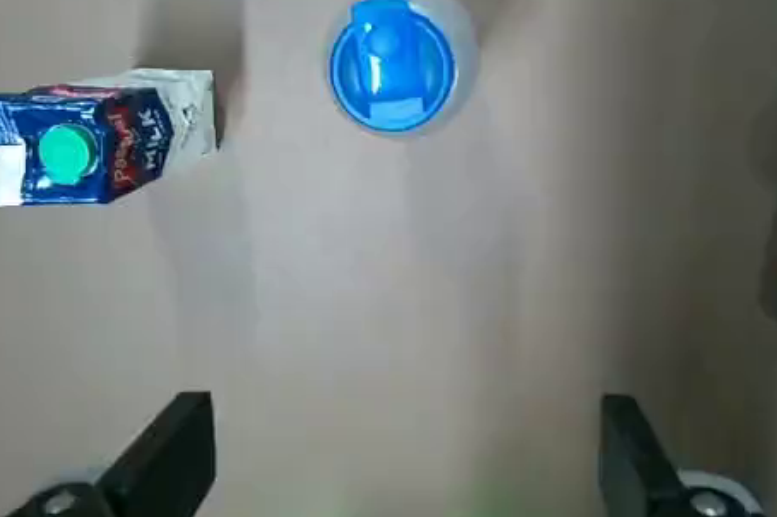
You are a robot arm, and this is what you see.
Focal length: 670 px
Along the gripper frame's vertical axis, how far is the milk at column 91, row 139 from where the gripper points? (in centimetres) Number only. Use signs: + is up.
4.9

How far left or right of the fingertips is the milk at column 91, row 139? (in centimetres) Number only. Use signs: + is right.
-21.5

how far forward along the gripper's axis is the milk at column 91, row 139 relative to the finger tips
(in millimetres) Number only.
257

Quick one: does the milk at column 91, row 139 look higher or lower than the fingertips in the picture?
higher

